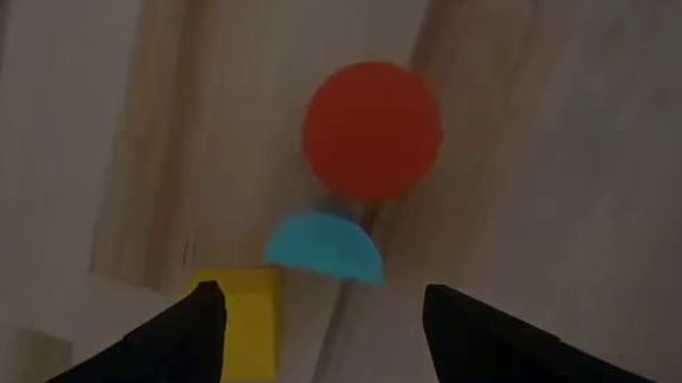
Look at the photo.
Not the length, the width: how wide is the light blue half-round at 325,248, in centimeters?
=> That'd be about 1.9 cm.
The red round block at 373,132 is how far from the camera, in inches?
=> Around 3.8 in.
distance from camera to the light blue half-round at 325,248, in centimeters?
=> That's 13.6 cm.
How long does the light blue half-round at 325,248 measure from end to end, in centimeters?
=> It's about 3.1 cm long.
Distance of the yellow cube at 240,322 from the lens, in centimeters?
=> I'd estimate 14.0 cm.
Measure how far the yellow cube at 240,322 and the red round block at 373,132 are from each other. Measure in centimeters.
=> Around 7.3 cm, point to point.
